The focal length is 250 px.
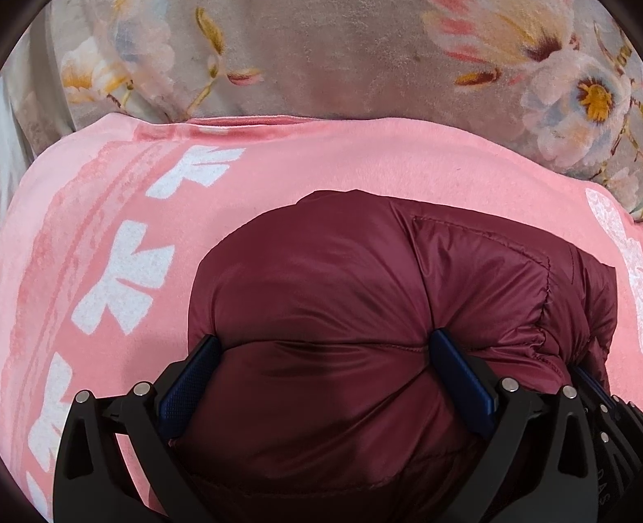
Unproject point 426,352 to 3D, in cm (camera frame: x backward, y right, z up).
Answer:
(-9.7, 4.5, -3.9)

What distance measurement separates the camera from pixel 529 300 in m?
0.09

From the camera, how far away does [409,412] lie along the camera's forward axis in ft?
0.25

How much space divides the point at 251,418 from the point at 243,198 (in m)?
0.17

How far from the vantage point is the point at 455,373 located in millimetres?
79

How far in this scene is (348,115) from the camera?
0.26m

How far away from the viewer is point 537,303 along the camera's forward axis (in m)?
0.09

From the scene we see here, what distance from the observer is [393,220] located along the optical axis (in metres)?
0.10

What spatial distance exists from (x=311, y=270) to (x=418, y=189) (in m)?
0.13

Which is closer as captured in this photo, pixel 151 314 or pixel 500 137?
pixel 151 314

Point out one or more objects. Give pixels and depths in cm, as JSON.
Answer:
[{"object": "pink blanket", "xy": [323, 158], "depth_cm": 21.8}, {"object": "maroon puffer jacket", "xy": [364, 289], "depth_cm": 9.3}]

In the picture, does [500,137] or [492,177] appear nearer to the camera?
[492,177]

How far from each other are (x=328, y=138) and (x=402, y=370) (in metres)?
0.23

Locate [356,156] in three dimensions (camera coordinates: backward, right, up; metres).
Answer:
(-0.211, 0.031, 0.094)

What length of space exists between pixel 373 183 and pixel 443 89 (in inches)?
5.90

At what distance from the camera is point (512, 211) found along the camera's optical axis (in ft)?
0.54

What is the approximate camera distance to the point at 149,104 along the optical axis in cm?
25.1

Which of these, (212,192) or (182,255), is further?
(212,192)
